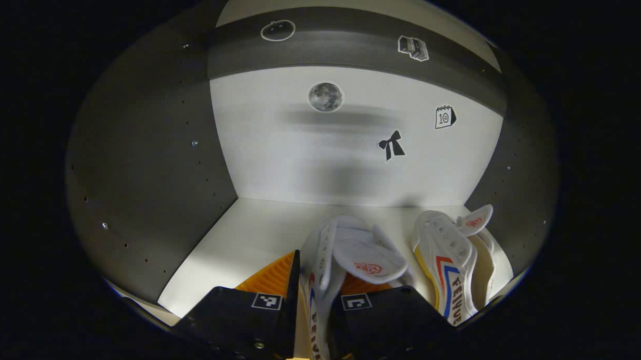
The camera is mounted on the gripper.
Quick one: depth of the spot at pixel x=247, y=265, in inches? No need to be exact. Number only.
6
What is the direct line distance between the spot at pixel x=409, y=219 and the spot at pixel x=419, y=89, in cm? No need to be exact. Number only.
22
